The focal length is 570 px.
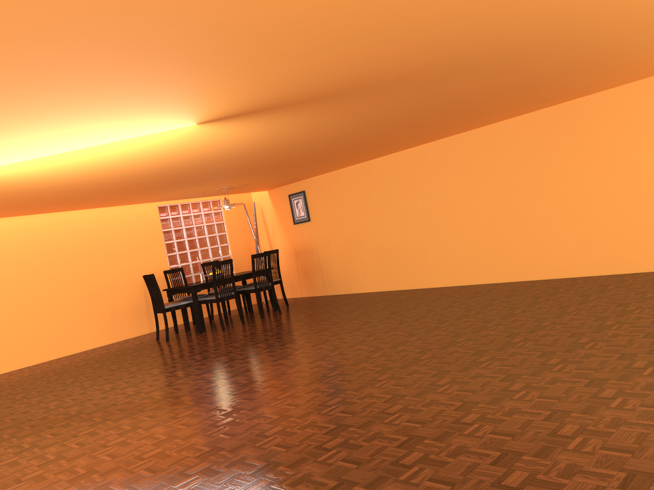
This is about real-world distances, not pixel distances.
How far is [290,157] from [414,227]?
2.00m

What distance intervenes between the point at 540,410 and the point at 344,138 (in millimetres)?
3339

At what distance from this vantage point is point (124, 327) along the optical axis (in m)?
7.46

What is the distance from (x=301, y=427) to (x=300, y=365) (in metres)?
1.33

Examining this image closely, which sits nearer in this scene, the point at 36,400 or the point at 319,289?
the point at 36,400

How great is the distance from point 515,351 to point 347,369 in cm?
104

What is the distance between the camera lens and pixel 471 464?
1.99 metres

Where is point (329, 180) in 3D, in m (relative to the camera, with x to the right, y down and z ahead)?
(0.03, -0.90, 7.87)

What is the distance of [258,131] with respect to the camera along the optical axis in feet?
13.5

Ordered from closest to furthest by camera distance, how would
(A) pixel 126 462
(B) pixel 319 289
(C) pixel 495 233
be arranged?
(A) pixel 126 462 < (C) pixel 495 233 < (B) pixel 319 289

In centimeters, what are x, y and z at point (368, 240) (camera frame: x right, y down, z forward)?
(56, -6, 752)

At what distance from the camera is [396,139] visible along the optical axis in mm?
5867

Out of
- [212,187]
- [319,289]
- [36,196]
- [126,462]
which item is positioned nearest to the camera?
[126,462]

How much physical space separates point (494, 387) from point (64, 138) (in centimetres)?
273

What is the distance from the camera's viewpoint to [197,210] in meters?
8.45

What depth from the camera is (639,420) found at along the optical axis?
2.08 meters

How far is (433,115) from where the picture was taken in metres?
4.83

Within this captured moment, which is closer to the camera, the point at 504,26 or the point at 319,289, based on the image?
the point at 504,26

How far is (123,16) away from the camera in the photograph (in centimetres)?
186

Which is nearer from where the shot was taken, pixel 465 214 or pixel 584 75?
pixel 584 75

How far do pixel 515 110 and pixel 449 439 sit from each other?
403cm

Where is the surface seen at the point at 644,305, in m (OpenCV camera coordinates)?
(2.18, 0.42, 3.89)

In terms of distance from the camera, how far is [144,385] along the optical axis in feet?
14.2
